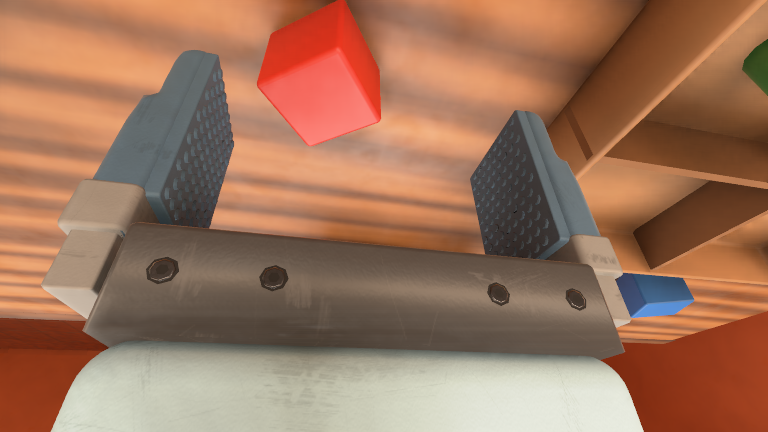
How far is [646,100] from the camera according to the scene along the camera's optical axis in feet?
0.435

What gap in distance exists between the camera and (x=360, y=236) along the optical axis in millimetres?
283

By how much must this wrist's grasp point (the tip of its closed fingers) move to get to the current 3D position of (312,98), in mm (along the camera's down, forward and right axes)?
(-12, 4, -21)

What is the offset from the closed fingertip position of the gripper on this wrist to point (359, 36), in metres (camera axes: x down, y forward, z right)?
(-0.040, 0.013, -0.004)

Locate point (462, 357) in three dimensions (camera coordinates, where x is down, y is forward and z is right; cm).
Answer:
(2.5, 6.3, 1.4)

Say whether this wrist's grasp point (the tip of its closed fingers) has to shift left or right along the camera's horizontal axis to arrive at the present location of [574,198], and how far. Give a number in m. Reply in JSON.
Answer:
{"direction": "right", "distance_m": 0.060}

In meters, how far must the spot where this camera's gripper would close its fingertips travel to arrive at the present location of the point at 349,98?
0.014

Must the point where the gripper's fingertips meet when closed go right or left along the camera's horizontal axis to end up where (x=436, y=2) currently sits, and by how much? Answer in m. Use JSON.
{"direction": "right", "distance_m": 0.026}

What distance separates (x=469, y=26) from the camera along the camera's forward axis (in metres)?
0.145

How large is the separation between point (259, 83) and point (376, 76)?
4.9 centimetres

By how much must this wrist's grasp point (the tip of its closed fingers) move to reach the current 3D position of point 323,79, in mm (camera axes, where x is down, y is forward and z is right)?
(-16, -3, -16)

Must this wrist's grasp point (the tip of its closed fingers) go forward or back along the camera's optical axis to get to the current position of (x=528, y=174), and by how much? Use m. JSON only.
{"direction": "back", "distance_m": 0.019}

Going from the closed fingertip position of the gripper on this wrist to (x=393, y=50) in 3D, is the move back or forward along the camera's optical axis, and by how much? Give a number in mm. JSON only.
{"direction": "forward", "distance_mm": 26}

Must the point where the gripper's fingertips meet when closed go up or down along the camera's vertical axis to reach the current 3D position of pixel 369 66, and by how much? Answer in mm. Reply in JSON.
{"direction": "up", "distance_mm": 29}

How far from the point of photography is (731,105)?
6.94 inches

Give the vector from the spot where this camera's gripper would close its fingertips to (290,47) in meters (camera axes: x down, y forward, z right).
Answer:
(-0.030, 0.002, -0.029)

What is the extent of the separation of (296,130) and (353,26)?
0.046m

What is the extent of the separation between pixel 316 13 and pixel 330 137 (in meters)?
0.047

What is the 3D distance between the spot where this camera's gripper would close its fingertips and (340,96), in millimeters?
16

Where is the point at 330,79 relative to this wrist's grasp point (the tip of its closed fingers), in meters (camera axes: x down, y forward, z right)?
(-0.016, -0.003, -0.013)
